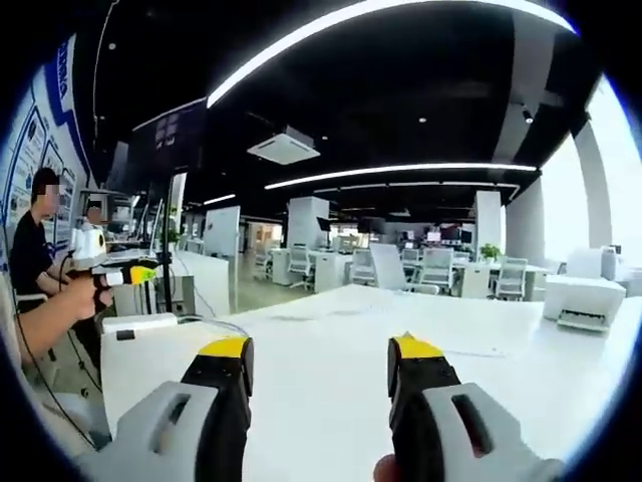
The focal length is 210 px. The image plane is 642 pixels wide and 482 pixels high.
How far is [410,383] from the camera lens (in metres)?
0.061

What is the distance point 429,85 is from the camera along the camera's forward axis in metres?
1.677

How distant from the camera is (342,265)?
12.820 feet

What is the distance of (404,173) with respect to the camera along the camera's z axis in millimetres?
4334

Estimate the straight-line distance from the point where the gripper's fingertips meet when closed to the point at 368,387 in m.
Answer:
0.253

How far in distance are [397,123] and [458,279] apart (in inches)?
98.29

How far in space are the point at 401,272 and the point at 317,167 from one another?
138.67 inches

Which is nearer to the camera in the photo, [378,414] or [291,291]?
[378,414]

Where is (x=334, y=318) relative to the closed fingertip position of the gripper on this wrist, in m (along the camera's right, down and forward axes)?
(0.033, 0.173, 0.495)

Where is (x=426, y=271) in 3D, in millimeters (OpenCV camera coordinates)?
(1510, 384, 2716)

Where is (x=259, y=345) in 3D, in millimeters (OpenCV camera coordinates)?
(-135, 224, 416)

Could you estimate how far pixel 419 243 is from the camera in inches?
189.43

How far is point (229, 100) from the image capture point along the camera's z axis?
214.8 cm

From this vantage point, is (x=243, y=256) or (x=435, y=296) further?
(x=243, y=256)

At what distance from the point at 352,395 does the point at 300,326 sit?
300 millimetres

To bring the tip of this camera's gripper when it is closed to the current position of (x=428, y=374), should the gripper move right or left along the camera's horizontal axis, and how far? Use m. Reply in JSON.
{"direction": "right", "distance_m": 0.031}

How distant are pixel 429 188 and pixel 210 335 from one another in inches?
214.07

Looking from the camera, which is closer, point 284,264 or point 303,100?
point 303,100

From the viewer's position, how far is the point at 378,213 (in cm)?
488.8

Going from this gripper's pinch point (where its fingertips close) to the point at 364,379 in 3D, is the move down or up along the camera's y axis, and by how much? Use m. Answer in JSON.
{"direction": "down", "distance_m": 0.182}

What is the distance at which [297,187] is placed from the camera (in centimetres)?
474.7

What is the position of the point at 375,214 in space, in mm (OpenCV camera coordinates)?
(1309, -713, 4854)

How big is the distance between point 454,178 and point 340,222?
3.012 m

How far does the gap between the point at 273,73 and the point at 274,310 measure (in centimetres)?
242.1

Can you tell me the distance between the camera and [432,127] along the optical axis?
2.512m

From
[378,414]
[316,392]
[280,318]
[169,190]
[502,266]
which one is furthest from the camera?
[502,266]

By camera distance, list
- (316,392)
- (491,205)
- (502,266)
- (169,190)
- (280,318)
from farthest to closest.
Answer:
(491,205) → (502,266) → (169,190) → (280,318) → (316,392)
